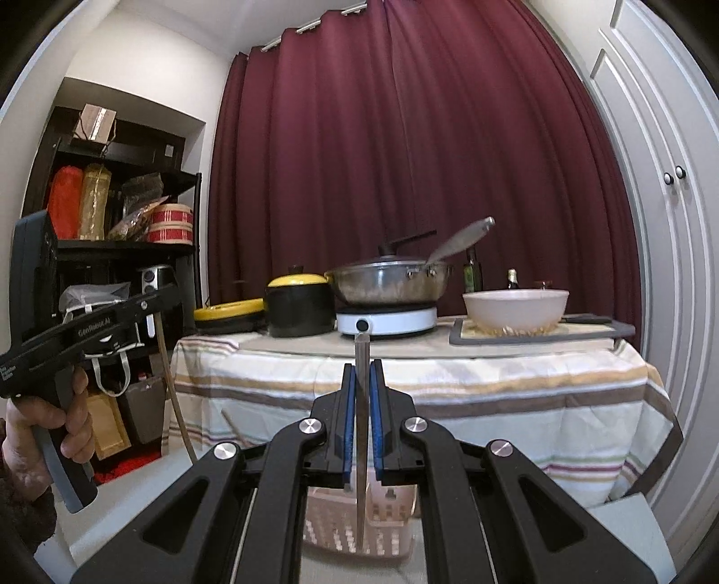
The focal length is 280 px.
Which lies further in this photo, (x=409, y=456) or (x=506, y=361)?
(x=506, y=361)

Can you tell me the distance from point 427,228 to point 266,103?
1082 millimetres

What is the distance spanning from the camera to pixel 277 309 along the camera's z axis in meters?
0.74

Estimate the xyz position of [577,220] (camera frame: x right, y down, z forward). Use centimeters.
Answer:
(72.2, -27.6, 67.8)

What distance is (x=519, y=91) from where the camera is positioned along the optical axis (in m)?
0.68

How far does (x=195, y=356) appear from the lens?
722 mm

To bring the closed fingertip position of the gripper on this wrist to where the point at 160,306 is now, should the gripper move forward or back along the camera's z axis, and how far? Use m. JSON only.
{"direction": "forward", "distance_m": 0.047}

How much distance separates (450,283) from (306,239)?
60.1cm

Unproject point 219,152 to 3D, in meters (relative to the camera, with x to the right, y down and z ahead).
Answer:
(-0.728, -0.771, 1.109)

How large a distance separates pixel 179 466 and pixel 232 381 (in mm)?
264

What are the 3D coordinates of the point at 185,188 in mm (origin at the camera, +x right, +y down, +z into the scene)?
(-843, -552, 1035)

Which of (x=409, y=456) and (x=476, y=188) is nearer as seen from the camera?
(x=409, y=456)

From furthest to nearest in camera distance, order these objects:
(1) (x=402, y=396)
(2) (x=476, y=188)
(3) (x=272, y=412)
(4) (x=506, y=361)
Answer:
(2) (x=476, y=188), (3) (x=272, y=412), (4) (x=506, y=361), (1) (x=402, y=396)

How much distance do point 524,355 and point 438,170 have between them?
72.1 centimetres

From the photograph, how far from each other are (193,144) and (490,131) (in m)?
1.43

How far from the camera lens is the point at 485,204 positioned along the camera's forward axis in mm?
838

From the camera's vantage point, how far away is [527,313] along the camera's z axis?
0.42m

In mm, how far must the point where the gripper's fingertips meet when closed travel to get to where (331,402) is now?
39

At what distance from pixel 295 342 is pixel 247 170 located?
0.93m

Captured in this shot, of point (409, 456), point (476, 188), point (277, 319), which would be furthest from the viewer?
point (476, 188)

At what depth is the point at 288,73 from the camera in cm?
100.8

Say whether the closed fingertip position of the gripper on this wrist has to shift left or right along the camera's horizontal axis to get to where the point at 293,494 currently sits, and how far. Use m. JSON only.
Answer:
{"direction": "left", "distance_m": 0.017}

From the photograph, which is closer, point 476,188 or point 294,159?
point 476,188

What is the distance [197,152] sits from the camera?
42.74 inches

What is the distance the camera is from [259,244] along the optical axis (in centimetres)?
116.5

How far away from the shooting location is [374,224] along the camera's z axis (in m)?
1.00

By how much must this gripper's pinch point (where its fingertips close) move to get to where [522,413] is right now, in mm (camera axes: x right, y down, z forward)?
(255, 138, 228)
